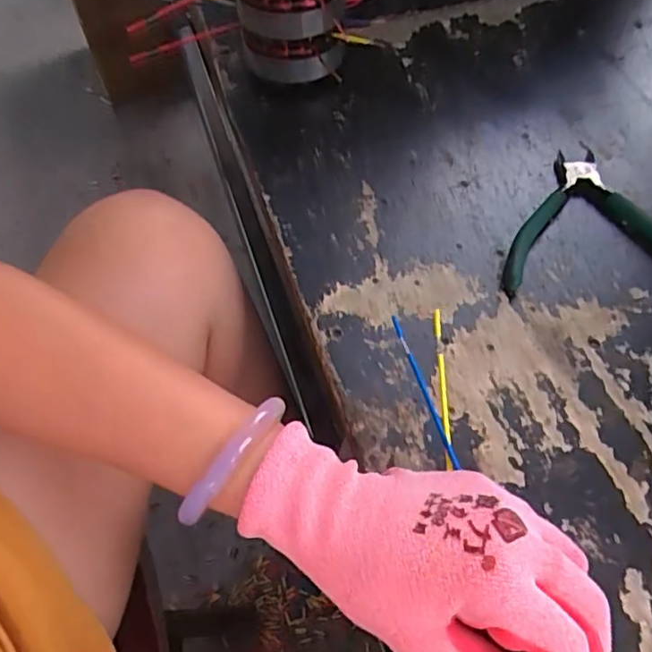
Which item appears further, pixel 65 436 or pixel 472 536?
pixel 65 436

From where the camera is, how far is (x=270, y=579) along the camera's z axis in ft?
2.779

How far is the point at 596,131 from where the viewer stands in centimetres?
51.8

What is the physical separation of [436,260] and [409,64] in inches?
9.04

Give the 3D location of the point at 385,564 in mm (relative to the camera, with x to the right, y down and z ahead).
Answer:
(22, 90, 230)

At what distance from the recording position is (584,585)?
0.232 m

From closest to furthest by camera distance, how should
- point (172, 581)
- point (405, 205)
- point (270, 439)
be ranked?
1. point (270, 439)
2. point (405, 205)
3. point (172, 581)

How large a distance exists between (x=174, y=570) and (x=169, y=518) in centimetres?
7.8

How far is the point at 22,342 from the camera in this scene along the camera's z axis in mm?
283

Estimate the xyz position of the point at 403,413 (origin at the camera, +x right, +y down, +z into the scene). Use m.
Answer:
(0.046, 0.053, 0.366)

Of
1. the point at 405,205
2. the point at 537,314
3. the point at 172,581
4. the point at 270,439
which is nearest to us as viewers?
the point at 270,439

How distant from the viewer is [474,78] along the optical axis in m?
0.564

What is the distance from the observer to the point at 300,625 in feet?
2.659

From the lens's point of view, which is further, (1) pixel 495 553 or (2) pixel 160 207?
(2) pixel 160 207

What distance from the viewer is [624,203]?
46.3 cm

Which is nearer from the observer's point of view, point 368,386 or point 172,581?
point 368,386

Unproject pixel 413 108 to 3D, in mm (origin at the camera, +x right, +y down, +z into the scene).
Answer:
(74, -182, 535)

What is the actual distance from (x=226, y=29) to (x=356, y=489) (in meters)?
0.464

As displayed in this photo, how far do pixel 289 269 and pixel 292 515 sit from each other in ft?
0.710

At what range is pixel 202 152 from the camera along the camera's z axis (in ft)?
4.871

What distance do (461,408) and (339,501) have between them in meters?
0.143

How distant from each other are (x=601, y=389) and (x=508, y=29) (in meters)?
0.381

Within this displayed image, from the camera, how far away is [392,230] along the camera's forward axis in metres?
0.455
